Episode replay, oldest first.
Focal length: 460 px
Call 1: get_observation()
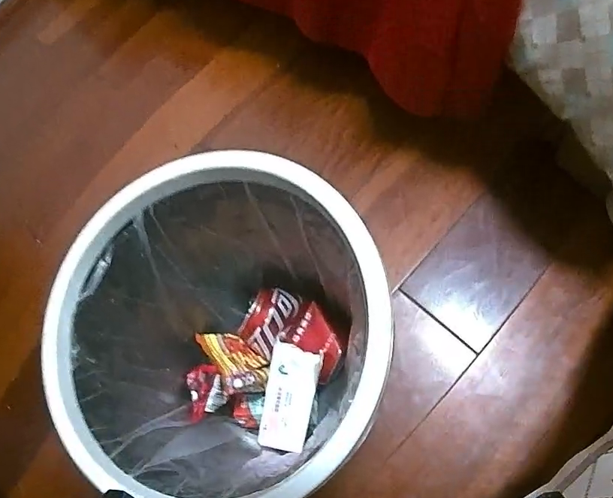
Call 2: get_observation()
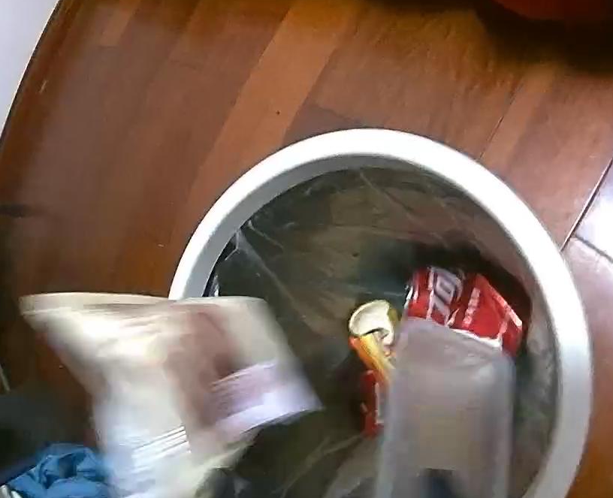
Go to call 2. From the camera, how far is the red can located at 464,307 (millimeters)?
360 millimetres, roughly.

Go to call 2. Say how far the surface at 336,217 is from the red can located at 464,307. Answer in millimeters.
Straight line: 141 millimetres.

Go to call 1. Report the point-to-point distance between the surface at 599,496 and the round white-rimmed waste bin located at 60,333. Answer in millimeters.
They're about 378 millimetres apart.

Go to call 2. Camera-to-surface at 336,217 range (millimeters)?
I'd say 299 millimetres.

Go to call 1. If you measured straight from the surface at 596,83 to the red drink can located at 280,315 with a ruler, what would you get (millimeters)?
Around 362 millimetres.

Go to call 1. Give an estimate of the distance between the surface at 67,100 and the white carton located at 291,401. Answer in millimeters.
~747 millimetres

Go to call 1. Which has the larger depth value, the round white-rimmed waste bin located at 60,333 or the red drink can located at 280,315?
It's the red drink can.

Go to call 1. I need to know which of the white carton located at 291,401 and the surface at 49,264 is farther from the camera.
The surface at 49,264 is deeper.

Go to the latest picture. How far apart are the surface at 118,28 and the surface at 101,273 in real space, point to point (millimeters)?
Somewhere around 578 millimetres.

